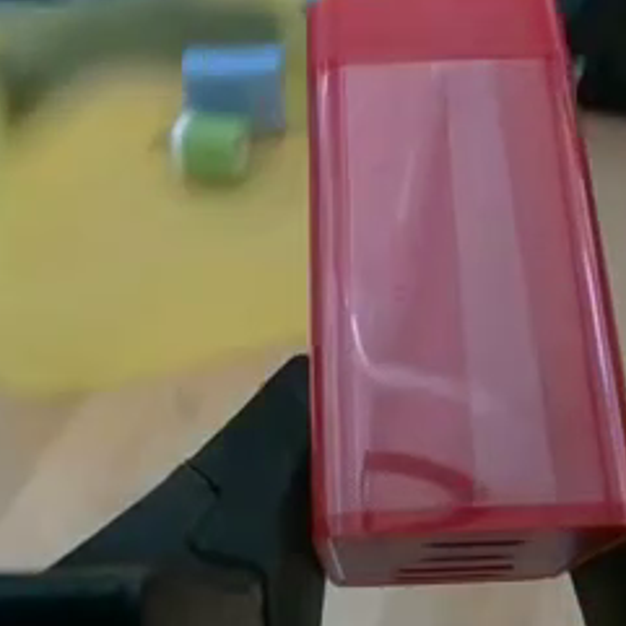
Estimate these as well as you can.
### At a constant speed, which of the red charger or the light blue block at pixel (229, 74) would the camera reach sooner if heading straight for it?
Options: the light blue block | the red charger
the red charger

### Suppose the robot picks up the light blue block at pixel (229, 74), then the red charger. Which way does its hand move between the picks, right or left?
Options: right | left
right

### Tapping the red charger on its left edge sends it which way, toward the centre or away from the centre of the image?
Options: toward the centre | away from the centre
away from the centre

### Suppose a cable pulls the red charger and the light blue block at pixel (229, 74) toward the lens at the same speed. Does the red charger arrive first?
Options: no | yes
yes

